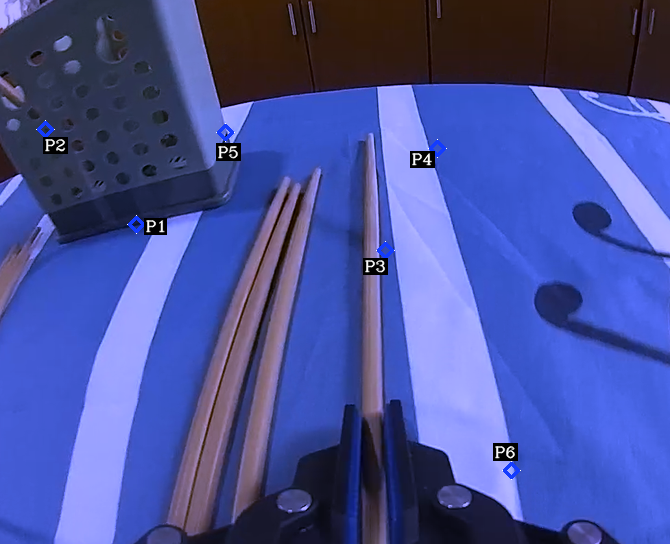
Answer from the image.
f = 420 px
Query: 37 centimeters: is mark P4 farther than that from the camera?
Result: Nope.
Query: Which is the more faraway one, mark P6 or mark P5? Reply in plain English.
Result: Looking at mark P6 and mark P5, the one further back is mark P5.
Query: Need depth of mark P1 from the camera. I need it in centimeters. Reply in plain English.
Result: Mark P1 sits 23.7 centimeters from the camera.
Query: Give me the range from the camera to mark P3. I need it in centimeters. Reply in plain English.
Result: Relative to the camera, mark P3 sits at a depth of 18.6 centimeters.
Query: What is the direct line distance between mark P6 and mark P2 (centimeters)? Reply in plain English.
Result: The distance from mark P6 to mark P2 is 27.0 centimeters.
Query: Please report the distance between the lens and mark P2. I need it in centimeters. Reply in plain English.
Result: From where the picture was taken, mark P2 is about 18.6 centimeters away.
